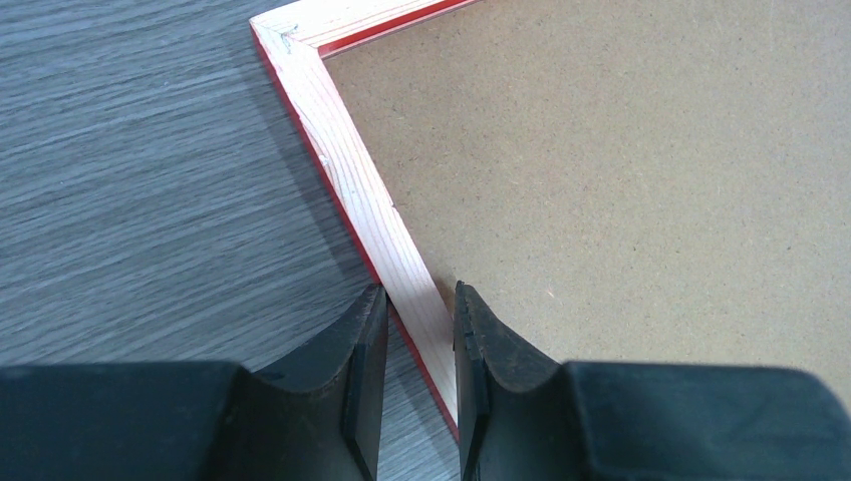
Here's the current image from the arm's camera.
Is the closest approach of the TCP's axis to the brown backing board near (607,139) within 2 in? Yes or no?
No
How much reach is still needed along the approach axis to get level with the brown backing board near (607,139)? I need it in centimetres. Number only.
6.2
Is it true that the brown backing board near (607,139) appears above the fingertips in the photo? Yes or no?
Yes
